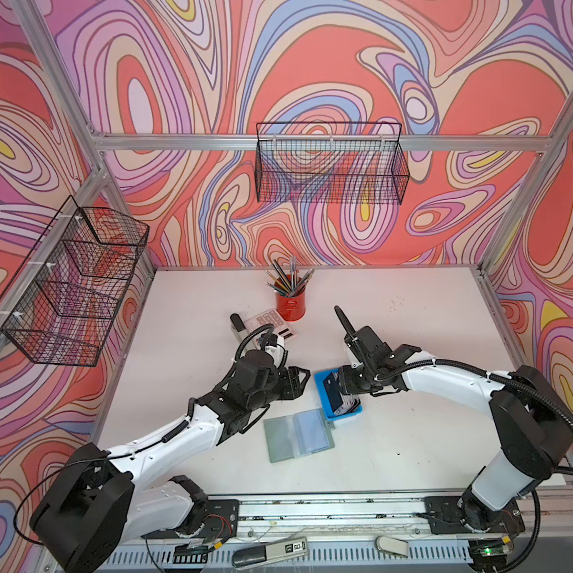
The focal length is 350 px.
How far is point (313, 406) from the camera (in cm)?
90.9
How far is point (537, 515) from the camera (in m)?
0.720
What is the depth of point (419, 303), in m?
1.153
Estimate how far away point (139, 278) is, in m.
1.218
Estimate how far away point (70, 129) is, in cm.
86.1
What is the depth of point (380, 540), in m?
0.690
